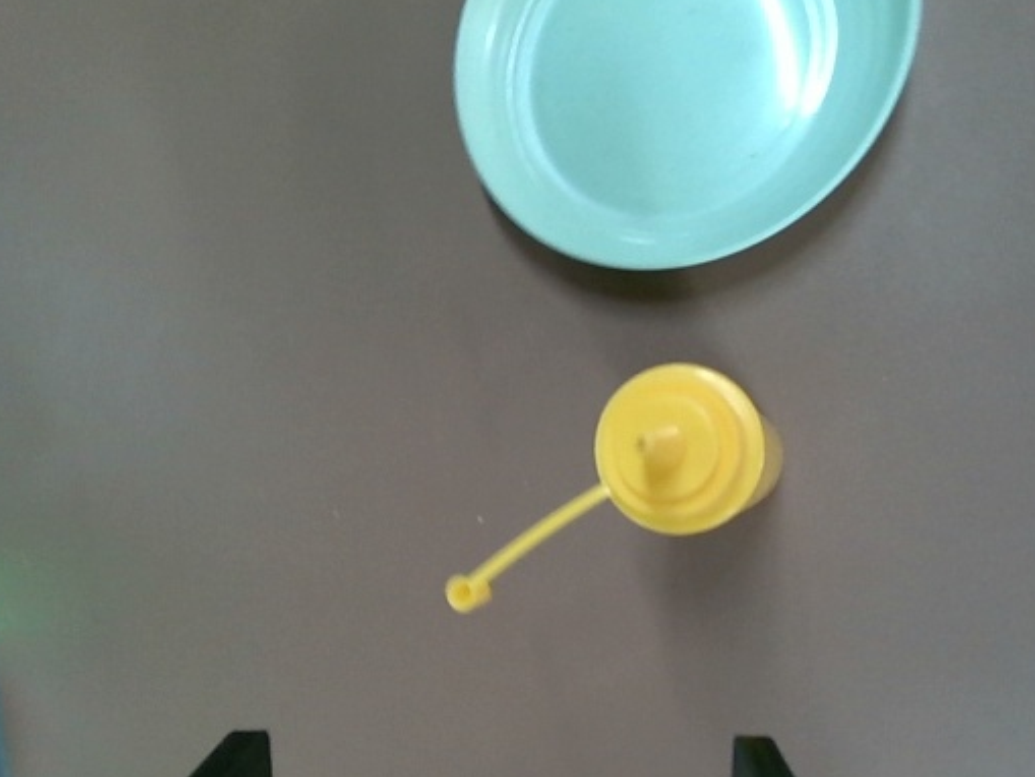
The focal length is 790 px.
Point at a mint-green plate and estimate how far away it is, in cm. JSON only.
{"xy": [653, 123], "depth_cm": 35.7}
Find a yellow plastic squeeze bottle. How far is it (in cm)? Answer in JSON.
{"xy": [686, 448], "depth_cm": 20.6}
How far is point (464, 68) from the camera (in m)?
0.368
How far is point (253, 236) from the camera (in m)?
0.434
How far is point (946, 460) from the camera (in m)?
0.321
